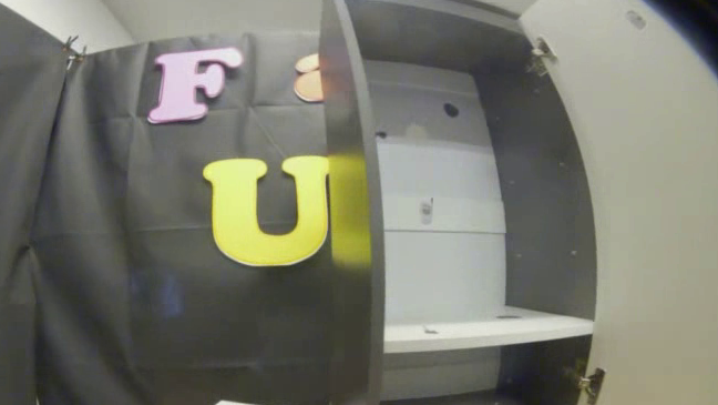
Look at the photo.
### Please tell me the depth of the cabinet at 455,244 as seen from the camera. [millimeters] Just the number.
195

### From where this photo was taken, how far away is the spot at 458,180? [millimeters] Just the number.
207

### Tell me how far into the scene the spot at 445,244 sits, measured from the camera. [millimeters] Just the number.
193

### What's the front-to-back distance from the spot at 377,112 to the spot at 307,76, relative to the camera? [millimeters] Just the number.
78

### Which is nearer to us in this shot, the spot at 522,118 or the spot at 362,255?
spot at 362,255

### In the actual world, the spot at 362,255 is how far from the cabinet at 455,244? [millimeters] Just the number.
102

### the depth at the spot at 537,235? [millimeters] Just the number.
178

